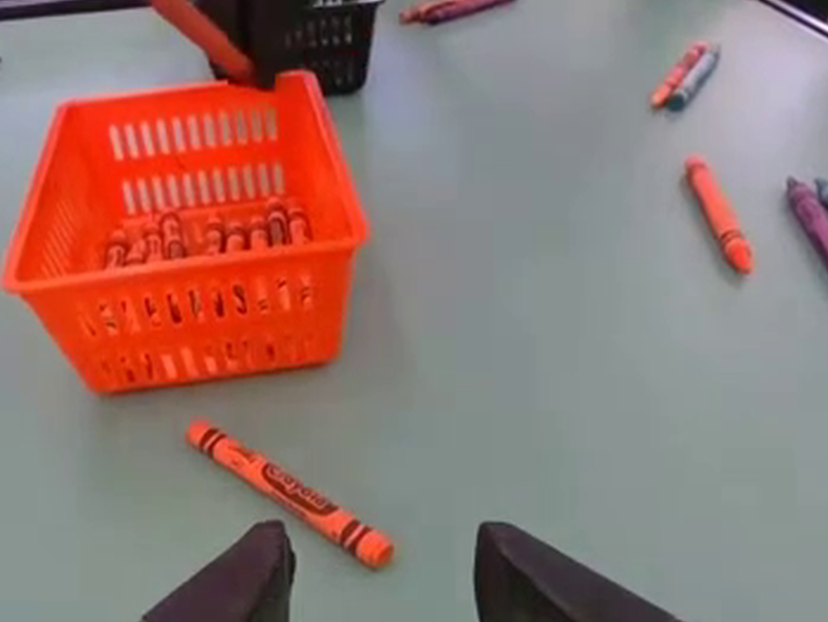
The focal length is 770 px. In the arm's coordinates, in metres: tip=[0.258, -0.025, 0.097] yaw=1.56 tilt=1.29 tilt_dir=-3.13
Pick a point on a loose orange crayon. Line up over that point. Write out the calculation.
Loose orange crayon: pixel (285, 494)
Where the gripper would land: below the picture
Error right in the picture ≈ -0.025 m
Error up in the picture ≈ 0.129 m
Picture right, in the arm's axes = (cos(yaw), sin(yaw)) = (cos(1.56), sin(1.56)) = (0.011, 1.000)
Picture up, in the arm's axes = (-sin(yaw), cos(yaw)) = (-1.000, 0.011)
Move = error right × picture right + error up × picture up = -0.025 × (0.011, 1.000) + 0.129 × (-1.000, 0.011) = (-0.129, -0.024) m
New position = tip + move = (0.258, -0.025) + (-0.129, -0.024) = (0.129, -0.049) m
Length of the move = √((-0.129)² + (-0.024)²) = 0.131 m
Lined up before the move (within 0.02 m)? 0.131 ≥ 0.02, so no
